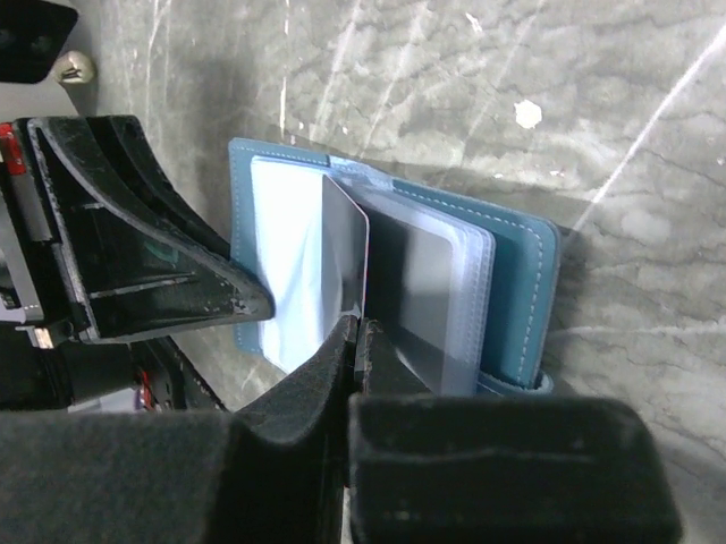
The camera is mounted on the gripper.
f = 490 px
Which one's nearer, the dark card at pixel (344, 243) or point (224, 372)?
the dark card at pixel (344, 243)
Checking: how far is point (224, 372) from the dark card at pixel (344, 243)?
19.5 centimetres
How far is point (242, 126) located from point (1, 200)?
10.4 centimetres
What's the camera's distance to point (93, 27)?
40.3 centimetres
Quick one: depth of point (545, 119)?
11.9 centimetres
